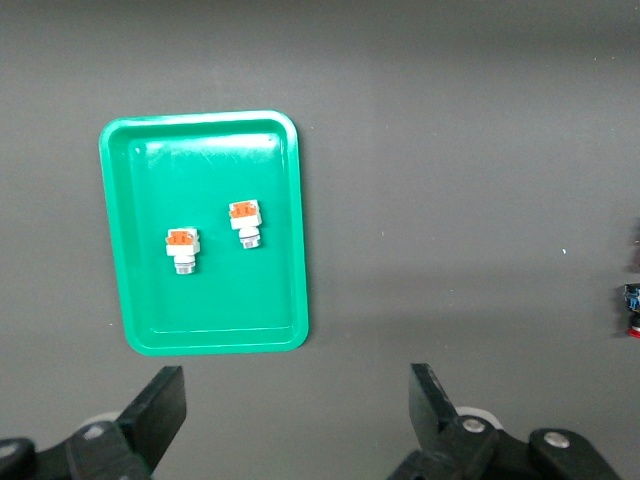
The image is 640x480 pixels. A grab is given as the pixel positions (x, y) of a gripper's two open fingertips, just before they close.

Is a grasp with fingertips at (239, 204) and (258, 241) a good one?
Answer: No

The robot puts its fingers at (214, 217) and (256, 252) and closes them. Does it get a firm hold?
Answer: No

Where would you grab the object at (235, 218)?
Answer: [[228, 224], [269, 221]]

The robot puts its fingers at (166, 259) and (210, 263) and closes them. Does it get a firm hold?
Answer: Yes

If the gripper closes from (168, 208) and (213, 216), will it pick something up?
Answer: No

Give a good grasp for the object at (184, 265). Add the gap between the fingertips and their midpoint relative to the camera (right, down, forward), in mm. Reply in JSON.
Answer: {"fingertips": [[164, 248], [209, 246]], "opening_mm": 66, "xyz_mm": [-194, 5, 553]}

